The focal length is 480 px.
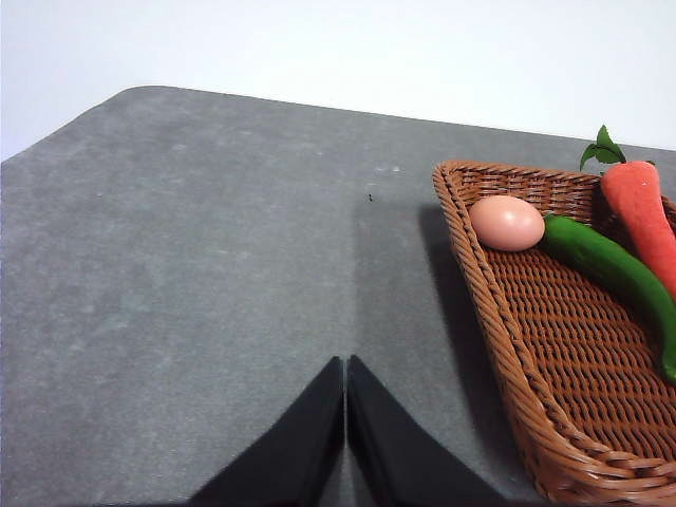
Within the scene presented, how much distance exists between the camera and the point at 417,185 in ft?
1.68

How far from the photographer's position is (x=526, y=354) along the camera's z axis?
0.703 ft

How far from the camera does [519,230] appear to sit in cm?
37.1

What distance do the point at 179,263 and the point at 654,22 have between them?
26.73 inches

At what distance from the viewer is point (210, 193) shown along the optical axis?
441 millimetres

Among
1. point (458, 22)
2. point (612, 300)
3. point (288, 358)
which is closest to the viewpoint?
point (288, 358)

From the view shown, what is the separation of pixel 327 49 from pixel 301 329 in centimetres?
47.8

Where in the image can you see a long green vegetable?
[618,275]

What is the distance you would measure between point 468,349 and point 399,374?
5.3 centimetres

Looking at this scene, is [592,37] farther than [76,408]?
Yes

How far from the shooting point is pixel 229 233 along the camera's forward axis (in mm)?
388

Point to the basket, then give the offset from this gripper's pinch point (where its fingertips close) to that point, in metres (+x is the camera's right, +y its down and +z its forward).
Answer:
(507, 350), offset (0.072, 0.014, 0.093)

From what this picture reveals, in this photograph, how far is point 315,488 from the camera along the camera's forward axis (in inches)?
3.22

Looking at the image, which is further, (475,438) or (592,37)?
(592,37)

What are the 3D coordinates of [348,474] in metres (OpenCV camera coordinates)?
(0.001, 0.104, 0.227)

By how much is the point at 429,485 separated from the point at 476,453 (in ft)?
0.64

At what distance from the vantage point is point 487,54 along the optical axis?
2.160ft

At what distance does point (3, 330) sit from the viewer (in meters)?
0.28

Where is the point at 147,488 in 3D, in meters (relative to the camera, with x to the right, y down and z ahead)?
(-0.086, 0.102, 0.210)
